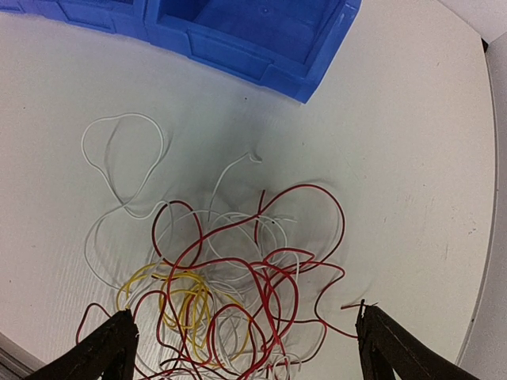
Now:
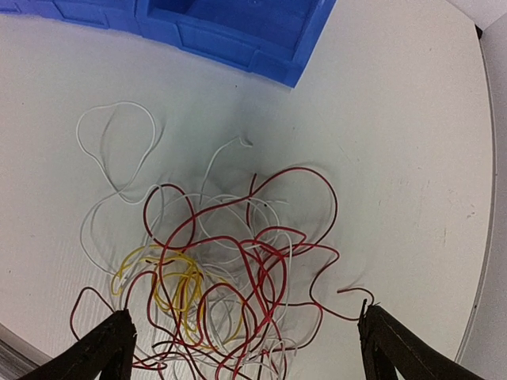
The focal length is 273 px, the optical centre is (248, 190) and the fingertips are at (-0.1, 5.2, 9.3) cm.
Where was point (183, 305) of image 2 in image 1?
[189, 322]
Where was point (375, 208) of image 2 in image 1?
[381, 225]
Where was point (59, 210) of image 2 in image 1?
[61, 221]
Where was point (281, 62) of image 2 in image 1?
[295, 78]
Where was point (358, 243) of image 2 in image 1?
[363, 259]
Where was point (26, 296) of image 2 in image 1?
[27, 307]
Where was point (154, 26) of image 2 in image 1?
[164, 34]
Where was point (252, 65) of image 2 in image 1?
[264, 78]
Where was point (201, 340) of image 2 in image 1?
[210, 358]
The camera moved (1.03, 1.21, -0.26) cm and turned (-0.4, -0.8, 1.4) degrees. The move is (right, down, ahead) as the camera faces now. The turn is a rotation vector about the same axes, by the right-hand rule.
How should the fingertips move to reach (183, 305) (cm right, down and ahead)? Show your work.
Match in image 1: (189, 322)
Lens distortion: too large to triangulate
Depth ≈ 20.8 cm
Right of the camera ≈ -5.4 cm
Down from the camera ≈ 9.6 cm
From the fingertips = (right, down, depth) − fingertips = (-5.4, 9.6, 20.8) − (-0.1, 5.2, 9.3) = (-5.3, 4.4, 11.5) cm
Would the fingertips close on that exact spot? no
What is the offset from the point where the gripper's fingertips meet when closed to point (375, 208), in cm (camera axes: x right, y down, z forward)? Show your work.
Match in image 1: (381, 225)
Lens distortion: too large to triangulate
Depth ≈ 24.4 cm
Right of the camera ≈ 12.4 cm
Down from the camera ≈ 1.7 cm
From the fingertips = (right, down, depth) − fingertips = (12.4, 1.7, 24.4) − (-0.1, 5.2, 9.3) = (12.5, -3.5, 15.1) cm
Would the fingertips close on that exact spot? no
